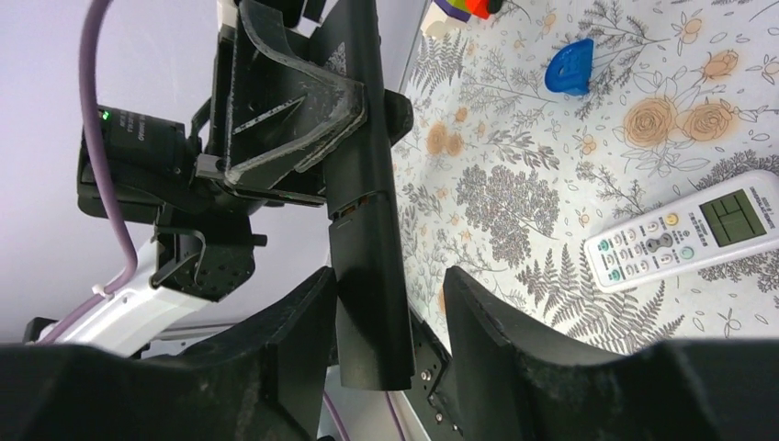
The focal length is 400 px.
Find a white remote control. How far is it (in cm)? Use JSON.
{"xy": [712, 229], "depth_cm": 26.2}
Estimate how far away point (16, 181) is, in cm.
54.4
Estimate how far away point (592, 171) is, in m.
0.355
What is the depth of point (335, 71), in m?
0.160
